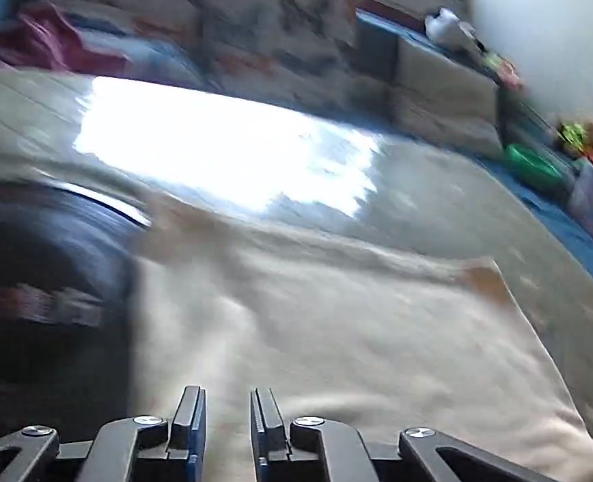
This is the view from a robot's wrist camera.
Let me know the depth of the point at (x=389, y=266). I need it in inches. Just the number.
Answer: 14.2
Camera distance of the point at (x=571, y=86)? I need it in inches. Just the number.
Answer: 86.5
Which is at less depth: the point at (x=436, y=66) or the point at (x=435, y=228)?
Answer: point at (x=435, y=228)
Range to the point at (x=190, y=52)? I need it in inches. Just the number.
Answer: 64.5
